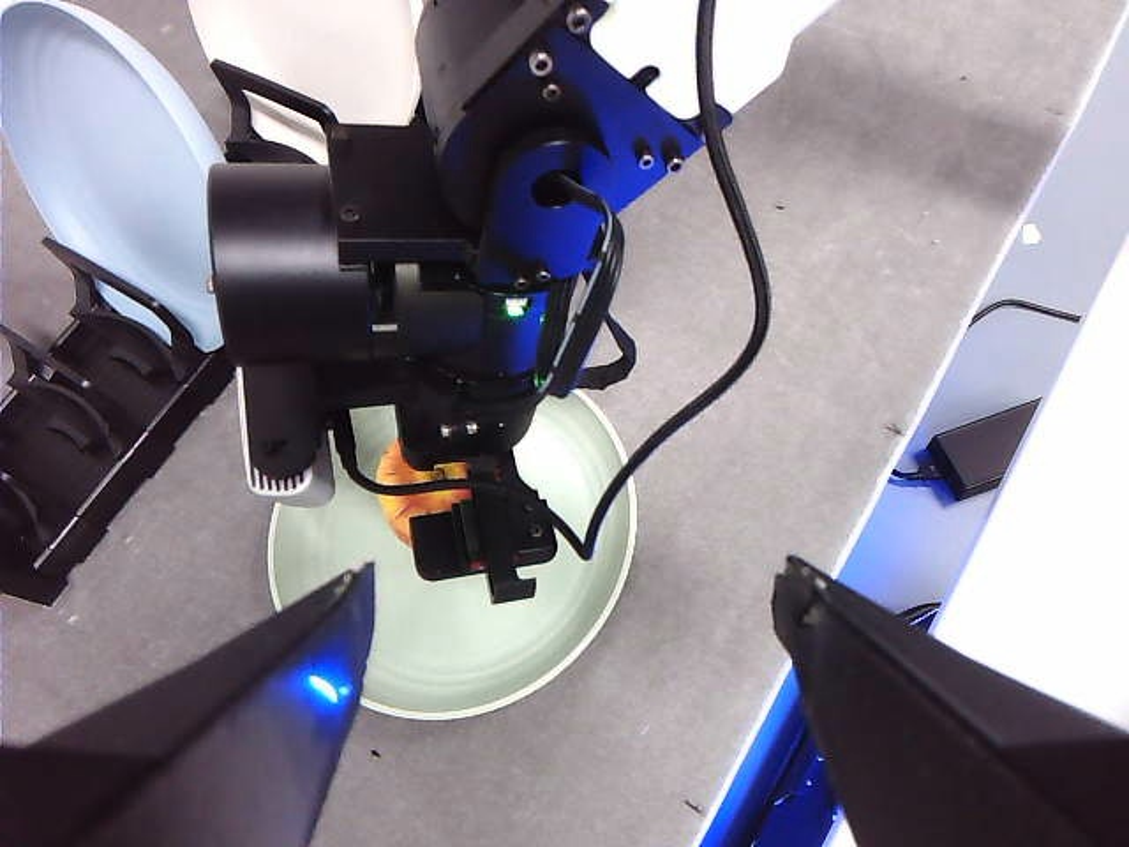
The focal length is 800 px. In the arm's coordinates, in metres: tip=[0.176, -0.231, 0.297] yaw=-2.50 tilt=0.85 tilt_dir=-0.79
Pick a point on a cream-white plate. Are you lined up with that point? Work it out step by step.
Cream-white plate: pixel (452, 653)
Going straight down, the gripper lands at: (677, 753)
Gap right in the image ~ -0.112 m
Gap up in the image ~ 0.049 m
Image right, in the arm's axes = (cos(yaw), sin(yaw)) = (cos(-2.50), sin(-2.50)) = (-0.801, -0.598)
Image up, in the arm's axes = (-sin(yaw), cos(yaw)) = (0.598, -0.801)
Move = gap right * image right + gap up * image up = -0.112 * (-0.801, -0.598) + 0.049 * (0.598, -0.801) = (0.119, 0.028) m
Target = tip + move = (0.176, -0.231) + (0.119, 0.028) = (0.295, -0.203) m
Length of the move = sqrt(0.119**2 + 0.028**2) = 0.122 m
Lined up (within 0.02 m)? 0.122 >= 0.02, so no
